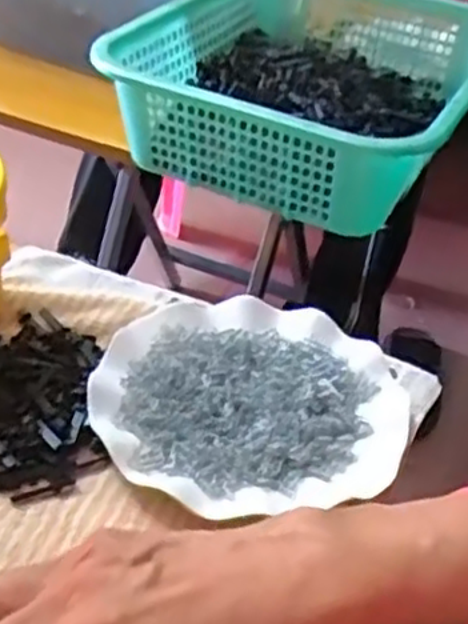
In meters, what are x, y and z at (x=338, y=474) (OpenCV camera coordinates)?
(0.058, 0.090, 0.451)

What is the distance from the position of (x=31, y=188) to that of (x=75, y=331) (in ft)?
2.582

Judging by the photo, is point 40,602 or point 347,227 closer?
point 40,602

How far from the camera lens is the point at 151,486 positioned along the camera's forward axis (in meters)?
0.427

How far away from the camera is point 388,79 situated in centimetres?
92.0

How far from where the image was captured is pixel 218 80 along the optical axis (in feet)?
2.637

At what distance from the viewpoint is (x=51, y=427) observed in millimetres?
456

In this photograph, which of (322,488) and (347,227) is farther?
(347,227)

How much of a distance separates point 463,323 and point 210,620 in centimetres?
127.1

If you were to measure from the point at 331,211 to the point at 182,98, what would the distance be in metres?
0.146

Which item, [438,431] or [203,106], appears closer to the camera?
[203,106]

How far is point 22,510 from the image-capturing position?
42.9cm

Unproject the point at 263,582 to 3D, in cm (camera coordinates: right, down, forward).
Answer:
(1.1, 9.7, 28.8)

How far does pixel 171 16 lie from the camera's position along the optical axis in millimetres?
782

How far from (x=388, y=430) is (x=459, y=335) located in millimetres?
1049

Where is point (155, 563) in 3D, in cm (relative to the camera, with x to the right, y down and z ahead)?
(-2.9, 9.2, 29.4)

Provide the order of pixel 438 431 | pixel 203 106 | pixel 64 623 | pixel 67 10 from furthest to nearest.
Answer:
pixel 438 431
pixel 67 10
pixel 203 106
pixel 64 623

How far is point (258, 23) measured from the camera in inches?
36.93

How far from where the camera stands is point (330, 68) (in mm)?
845

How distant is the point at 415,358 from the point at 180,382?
86.5cm

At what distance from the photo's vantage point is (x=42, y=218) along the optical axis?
131.0cm

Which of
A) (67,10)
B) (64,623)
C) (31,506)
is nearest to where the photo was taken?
(64,623)
